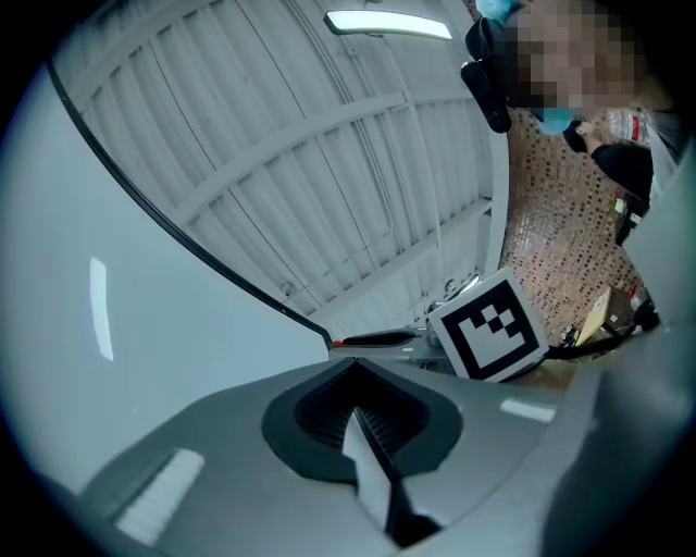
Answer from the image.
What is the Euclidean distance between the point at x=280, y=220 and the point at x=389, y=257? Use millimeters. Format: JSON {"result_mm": 1230}
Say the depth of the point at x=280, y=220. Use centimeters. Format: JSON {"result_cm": 121.6}
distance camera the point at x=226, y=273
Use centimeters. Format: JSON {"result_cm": 18.2}
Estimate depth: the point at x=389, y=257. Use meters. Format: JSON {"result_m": 1.871}
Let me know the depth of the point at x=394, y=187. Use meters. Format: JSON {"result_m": 1.454}
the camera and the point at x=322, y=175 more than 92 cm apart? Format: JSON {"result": true}
